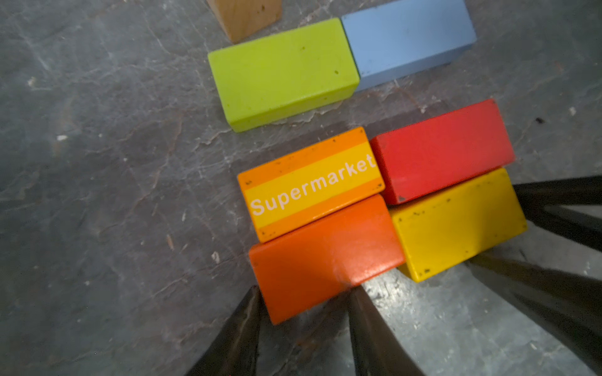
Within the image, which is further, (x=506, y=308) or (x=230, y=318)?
(x=506, y=308)

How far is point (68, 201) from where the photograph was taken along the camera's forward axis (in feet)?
0.307

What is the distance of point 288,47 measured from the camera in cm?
9.1

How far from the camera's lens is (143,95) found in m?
0.099

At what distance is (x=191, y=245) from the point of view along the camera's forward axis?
0.317 feet

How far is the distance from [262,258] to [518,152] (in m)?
0.143

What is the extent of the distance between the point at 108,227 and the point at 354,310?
11.3 centimetres

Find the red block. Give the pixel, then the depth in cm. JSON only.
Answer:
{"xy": [442, 149], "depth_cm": 9.4}

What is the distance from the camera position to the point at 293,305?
0.275ft

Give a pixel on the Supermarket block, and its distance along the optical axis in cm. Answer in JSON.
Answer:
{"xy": [311, 184], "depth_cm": 8.9}

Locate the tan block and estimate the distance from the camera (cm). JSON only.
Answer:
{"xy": [247, 16], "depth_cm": 9.4}

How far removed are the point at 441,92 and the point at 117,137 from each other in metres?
0.162

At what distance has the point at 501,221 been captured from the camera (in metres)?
0.096

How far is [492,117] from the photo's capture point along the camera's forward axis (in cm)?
9.7

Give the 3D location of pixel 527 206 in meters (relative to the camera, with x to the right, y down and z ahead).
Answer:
(0.108, 0.011, 0.101)

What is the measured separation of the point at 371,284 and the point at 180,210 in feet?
0.315

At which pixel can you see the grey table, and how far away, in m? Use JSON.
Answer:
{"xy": [97, 163], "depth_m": 0.096}

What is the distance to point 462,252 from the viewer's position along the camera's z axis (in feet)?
0.304

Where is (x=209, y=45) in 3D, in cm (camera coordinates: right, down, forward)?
(-4.7, -6.3, 10.4)

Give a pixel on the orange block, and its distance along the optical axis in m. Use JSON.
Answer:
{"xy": [325, 257], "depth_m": 0.086}
